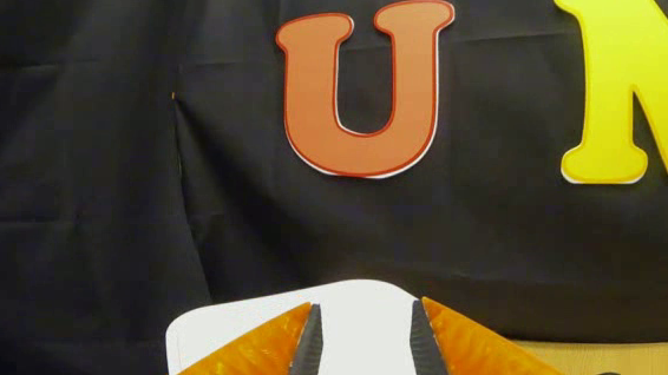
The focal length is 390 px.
Which one is less deep in the scene, the surface at (233, 52) or the surface at (381, 224)? Tell me briefly.
Answer: The surface at (381, 224), it seems.
Let me know the depth of the surface at (398, 212). Report lengths in centimetres. Tell me briefly.
Answer: Looks like 52.4 centimetres.
Measured from the camera, is the surface at (113, 157) farther than the surface at (565, 80)?
Answer: yes
Give me the depth of the surface at (571, 307). Report lengths in centimetres. Tell me briefly.
Answer: Somewhere near 41.1 centimetres.
How far does the camera sit from the surface at (587, 93)? Report lengths in centimetres. Tell me briefly.
Answer: It's 34.9 centimetres away.
In the actual world, the surface at (571, 307) is how far from the surface at (398, 212)? Report lengths in centimetres. Tell me briefly.
Answer: Approximately 29.0 centimetres.
how far is it the surface at (233, 52) to the surface at (381, 224)
Report lengths in centimetres. Tell me briefly.
Answer: Looks like 43.7 centimetres.
